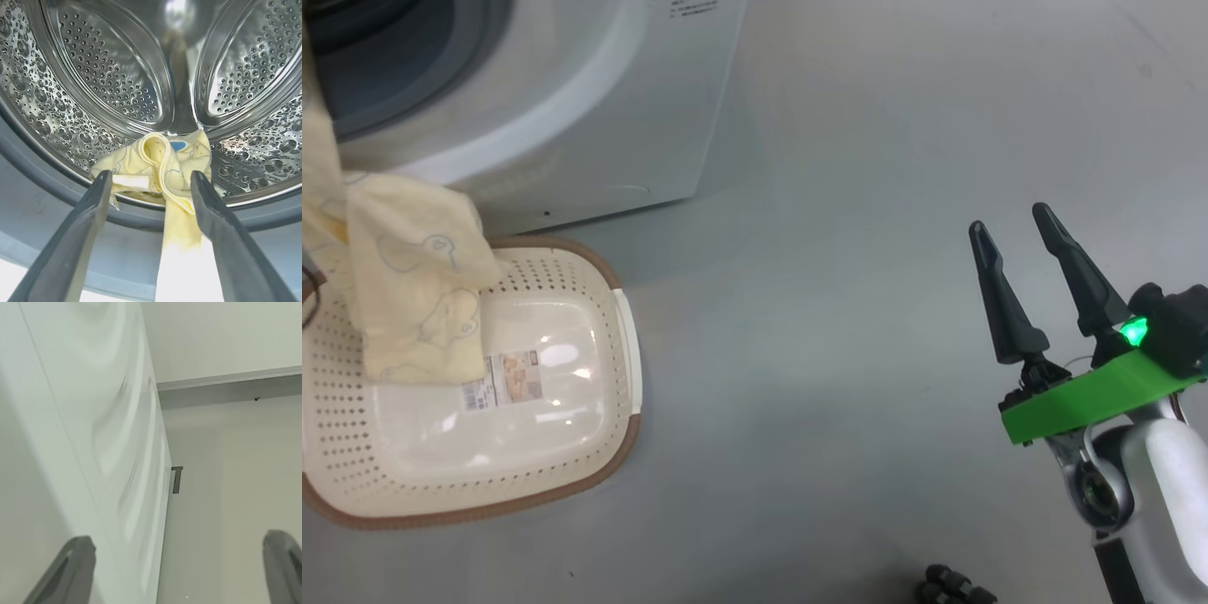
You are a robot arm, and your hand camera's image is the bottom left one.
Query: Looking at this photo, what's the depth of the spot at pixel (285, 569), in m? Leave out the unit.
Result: 0.086
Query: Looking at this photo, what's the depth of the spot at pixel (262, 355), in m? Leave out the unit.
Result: 0.900
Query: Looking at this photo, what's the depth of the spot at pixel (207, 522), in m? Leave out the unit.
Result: 0.701
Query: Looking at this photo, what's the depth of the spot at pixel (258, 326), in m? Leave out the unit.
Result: 0.864
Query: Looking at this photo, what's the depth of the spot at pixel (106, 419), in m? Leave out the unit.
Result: 0.438
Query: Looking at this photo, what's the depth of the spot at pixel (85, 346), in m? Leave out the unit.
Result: 0.395
